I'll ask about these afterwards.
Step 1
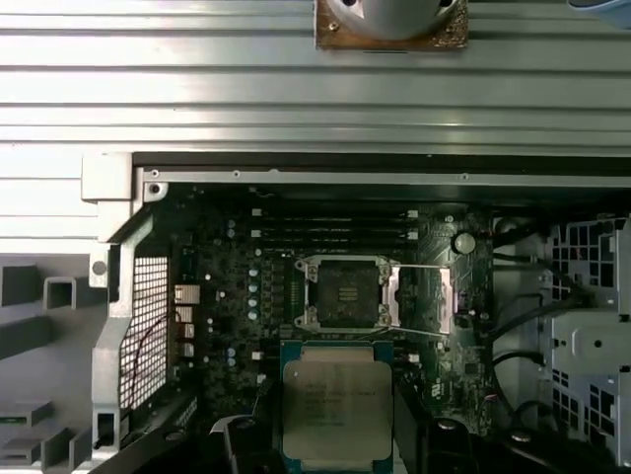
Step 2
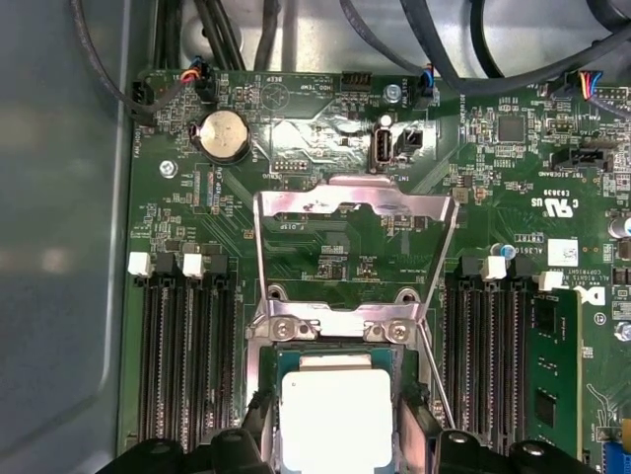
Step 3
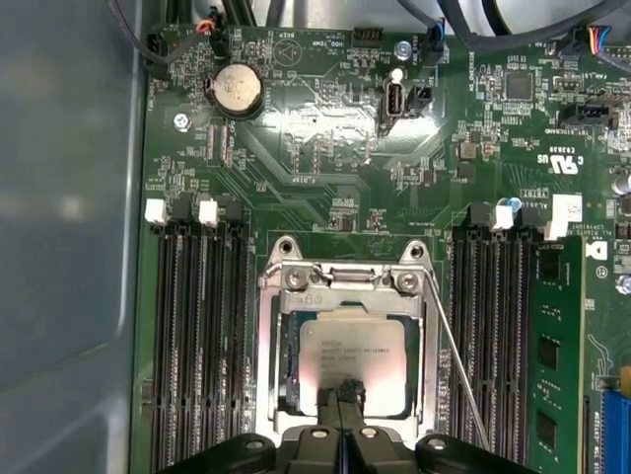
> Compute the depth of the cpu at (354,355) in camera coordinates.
0.161 m
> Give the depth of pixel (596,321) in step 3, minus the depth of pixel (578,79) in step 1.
-0.237 m
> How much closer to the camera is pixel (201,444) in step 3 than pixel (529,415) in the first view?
0.228 m
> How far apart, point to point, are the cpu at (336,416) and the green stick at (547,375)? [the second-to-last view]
0.080 m
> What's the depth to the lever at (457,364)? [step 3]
0.166 m
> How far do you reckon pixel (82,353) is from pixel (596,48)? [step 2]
0.229 m
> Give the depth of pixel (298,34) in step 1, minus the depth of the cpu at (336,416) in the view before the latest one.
0.264 m
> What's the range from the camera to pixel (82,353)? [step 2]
0.138 m
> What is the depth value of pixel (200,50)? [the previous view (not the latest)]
0.184 m
